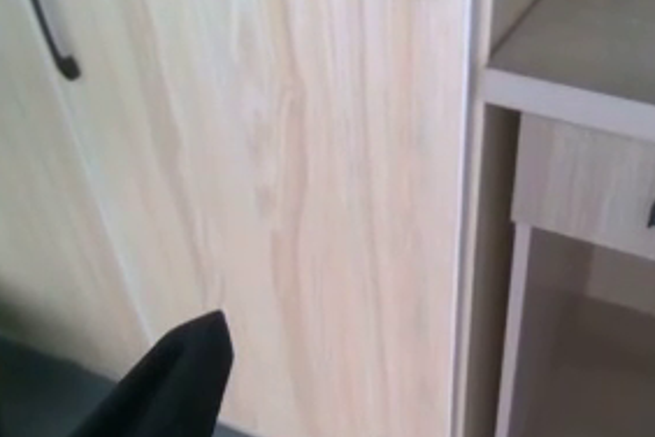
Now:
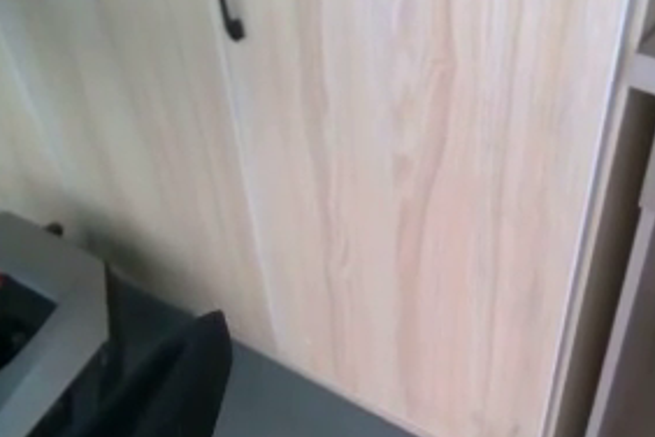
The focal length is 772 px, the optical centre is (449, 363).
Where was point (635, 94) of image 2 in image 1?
[491, 109]
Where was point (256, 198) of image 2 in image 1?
[121, 241]
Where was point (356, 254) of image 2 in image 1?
[234, 290]
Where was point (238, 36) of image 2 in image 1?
[72, 74]
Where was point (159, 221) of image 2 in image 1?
[23, 272]
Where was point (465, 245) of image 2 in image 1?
[344, 273]
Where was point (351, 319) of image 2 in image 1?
[240, 356]
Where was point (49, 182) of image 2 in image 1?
out of view
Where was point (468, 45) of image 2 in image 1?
[314, 70]
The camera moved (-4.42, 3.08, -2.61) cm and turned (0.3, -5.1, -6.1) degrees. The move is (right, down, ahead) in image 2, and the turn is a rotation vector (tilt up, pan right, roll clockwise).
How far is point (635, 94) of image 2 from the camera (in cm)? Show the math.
Match in image 1: (491, 109)
Lens distortion: small
With the camera's turn undone = (491, 109) rotated by (-0.3, 5.1, 6.1) degrees = (587, 120)
Parallax in x = 587 − 635 = -48 px
Pixels from centre = 587 − 449 = 138 px
Depth = (focal length × move right − pixels from centre × move ahead) ÷ parallax = (772 × (-4.42) − 138 × (-2.61)) ÷ (-48) = (-3412.24 − (-360.18)) ÷ (-48) = -3052.06 ÷ (-48) = 63.6 cm
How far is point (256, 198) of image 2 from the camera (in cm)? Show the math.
Match in image 1: (121, 241)
Lens distortion: small
With the camera's turn undone = (121, 241) rotated by (-0.3, 5.1, 6.1) degrees = (213, 220)
Parallax in x = 213 − 256 = -43 px
Pixels from centre = 213 − 449 = -236 px
Depth = (focal length × move right − pixels from centre × move ahead) ÷ parallax = (772 × (-4.42) − (-236) × (-2.61)) ÷ (-43) = (-3412.24 − 615.96) ÷ (-43) = -4028.2 ÷ (-43) = 93.7 cm
